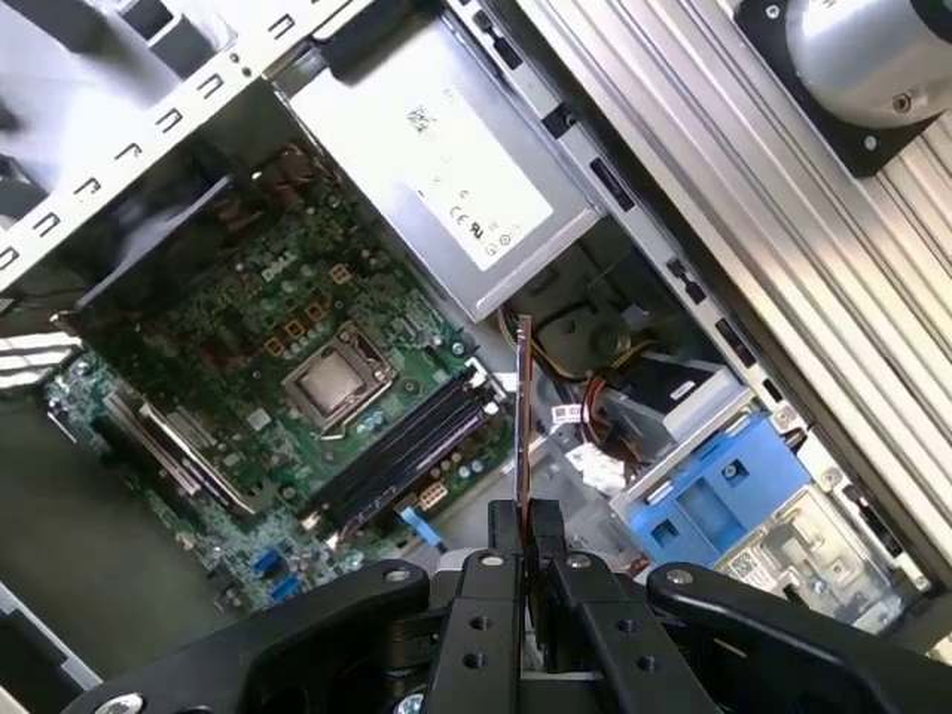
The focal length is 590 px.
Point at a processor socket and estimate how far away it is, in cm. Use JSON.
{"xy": [345, 375], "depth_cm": 40.6}
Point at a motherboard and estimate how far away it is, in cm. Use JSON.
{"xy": [292, 405], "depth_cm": 41.0}
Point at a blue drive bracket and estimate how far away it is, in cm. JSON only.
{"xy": [735, 482], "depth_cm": 27.6}
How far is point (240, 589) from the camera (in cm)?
41.8
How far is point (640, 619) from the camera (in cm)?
9.4
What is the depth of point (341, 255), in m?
0.404
